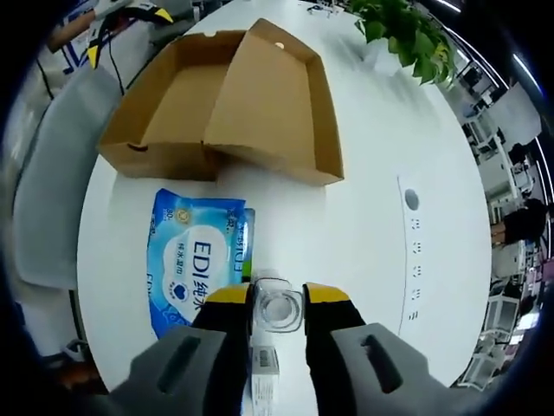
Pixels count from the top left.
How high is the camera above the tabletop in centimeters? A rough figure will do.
about 22 centimeters
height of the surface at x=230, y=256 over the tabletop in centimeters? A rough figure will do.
about 4 centimeters
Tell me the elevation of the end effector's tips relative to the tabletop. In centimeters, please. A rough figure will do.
about 9 centimeters
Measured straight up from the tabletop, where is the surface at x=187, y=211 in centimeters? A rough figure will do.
about 4 centimeters
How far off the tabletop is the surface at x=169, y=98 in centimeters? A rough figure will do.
about 0 centimeters
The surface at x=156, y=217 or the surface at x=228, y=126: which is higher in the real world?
the surface at x=228, y=126
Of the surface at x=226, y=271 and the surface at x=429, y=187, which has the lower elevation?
the surface at x=429, y=187
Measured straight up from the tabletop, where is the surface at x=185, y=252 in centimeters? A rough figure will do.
about 4 centimeters
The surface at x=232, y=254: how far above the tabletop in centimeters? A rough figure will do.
about 4 centimeters
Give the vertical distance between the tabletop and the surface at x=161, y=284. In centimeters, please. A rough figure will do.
about 3 centimeters
